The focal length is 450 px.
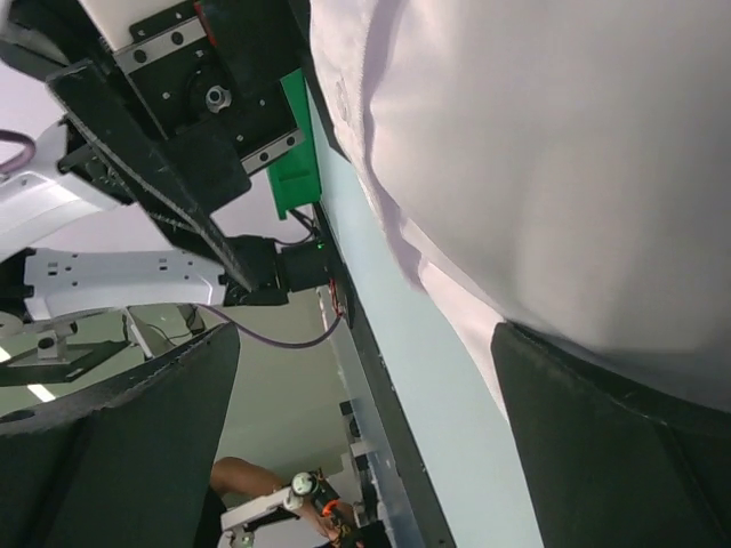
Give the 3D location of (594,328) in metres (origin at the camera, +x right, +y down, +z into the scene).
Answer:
(0.047, 0.011, 0.093)

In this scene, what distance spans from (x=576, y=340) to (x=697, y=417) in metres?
0.034

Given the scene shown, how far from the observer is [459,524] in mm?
294

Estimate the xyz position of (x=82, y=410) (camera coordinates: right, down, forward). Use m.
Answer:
(-0.049, 0.023, 0.076)

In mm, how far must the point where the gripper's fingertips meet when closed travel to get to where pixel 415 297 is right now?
117

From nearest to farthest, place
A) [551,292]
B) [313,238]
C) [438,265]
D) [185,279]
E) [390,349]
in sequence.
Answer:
[551,292] → [438,265] → [390,349] → [185,279] → [313,238]

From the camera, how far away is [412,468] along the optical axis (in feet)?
1.339

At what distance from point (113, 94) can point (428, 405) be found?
25.1 cm

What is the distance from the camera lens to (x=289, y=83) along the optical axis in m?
0.481

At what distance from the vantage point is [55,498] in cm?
6.4

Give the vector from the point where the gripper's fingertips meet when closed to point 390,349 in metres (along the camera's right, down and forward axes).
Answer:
(0.018, 0.047, 0.243)

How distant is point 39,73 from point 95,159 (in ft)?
0.207

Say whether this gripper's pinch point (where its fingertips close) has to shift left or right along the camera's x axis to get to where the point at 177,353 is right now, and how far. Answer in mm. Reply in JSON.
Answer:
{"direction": "left", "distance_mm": 47}

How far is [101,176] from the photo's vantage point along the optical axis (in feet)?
1.081

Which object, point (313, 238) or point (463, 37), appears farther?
point (313, 238)

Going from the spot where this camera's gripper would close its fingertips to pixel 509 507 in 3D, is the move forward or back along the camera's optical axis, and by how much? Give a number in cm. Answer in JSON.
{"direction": "forward", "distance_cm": 4.6}

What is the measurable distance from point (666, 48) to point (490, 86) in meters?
0.045

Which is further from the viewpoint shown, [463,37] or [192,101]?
[192,101]

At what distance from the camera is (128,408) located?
82 millimetres

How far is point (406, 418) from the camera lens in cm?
39.9

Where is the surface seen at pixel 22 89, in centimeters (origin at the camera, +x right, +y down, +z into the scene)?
(-48.4, -26.0, 61.4)

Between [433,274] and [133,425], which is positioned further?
[433,274]

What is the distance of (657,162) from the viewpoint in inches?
2.70

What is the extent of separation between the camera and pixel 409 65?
5.08 inches

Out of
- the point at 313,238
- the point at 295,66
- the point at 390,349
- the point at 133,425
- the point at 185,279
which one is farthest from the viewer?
the point at 313,238

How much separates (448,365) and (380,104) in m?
0.140

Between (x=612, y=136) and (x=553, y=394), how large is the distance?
0.058 meters
